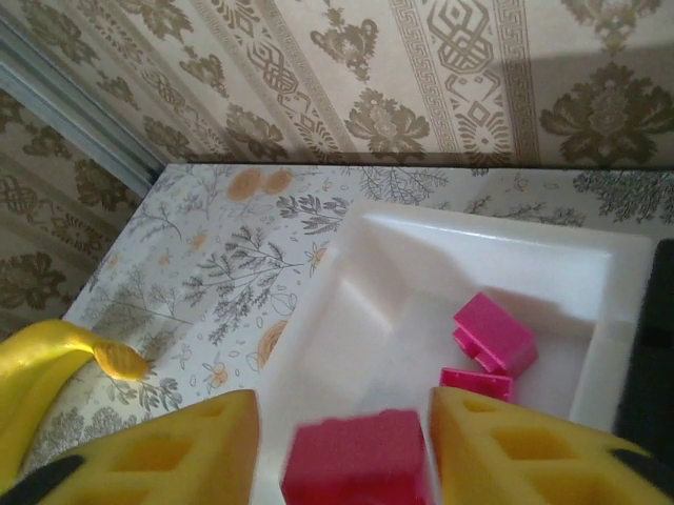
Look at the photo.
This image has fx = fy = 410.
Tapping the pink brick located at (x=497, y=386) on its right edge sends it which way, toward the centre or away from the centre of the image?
Toward the centre.
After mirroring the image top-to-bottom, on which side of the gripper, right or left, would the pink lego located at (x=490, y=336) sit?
Right.
